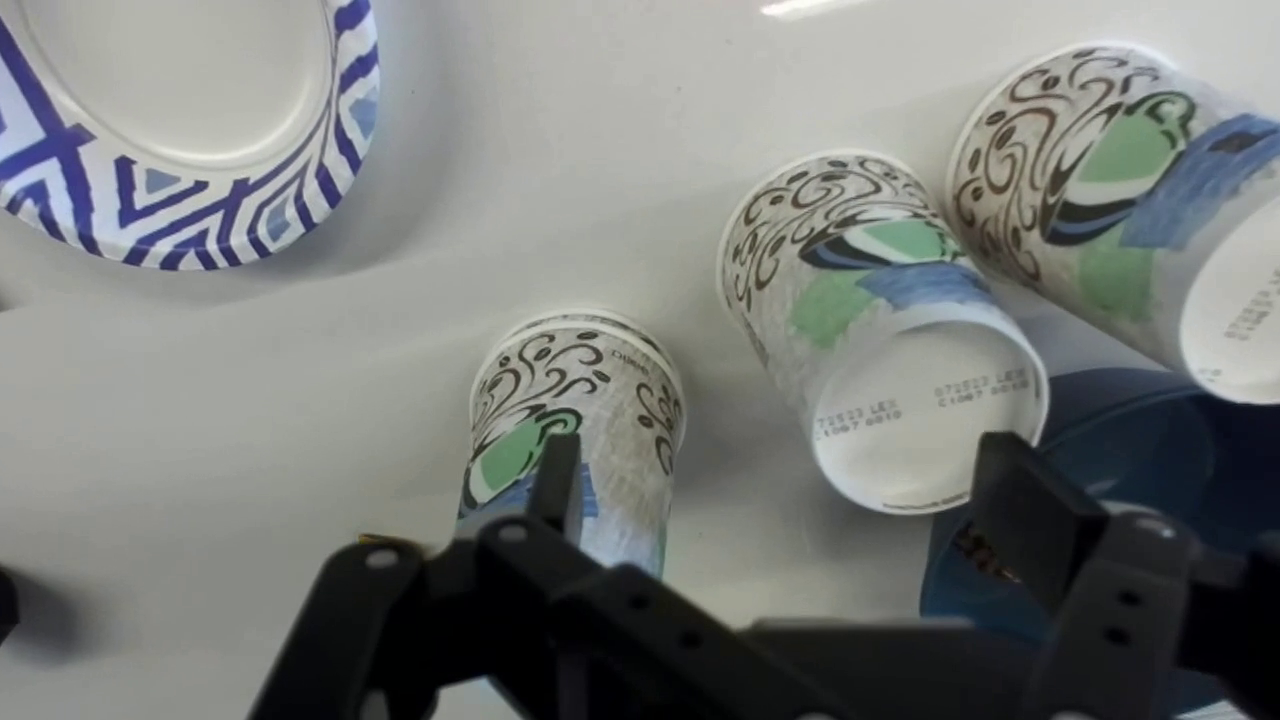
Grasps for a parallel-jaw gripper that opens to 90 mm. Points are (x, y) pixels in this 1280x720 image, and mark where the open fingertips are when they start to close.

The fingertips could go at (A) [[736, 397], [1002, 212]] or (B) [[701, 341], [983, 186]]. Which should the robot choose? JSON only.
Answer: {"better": "A", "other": "slips"}

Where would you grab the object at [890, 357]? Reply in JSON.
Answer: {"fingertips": [[757, 412], [1020, 258]]}

